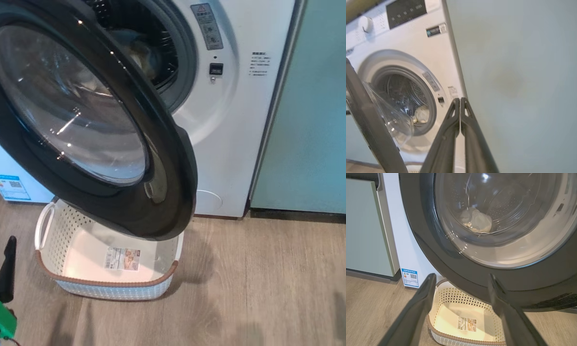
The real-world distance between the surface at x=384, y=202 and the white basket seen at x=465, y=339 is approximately 48 centimetres.
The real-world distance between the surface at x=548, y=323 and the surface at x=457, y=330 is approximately 44 centimetres.
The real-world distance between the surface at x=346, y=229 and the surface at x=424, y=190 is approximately 35 centimetres.
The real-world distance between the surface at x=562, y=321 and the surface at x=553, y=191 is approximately 64 centimetres.
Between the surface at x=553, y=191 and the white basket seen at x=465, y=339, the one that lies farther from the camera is the white basket seen at x=465, y=339.
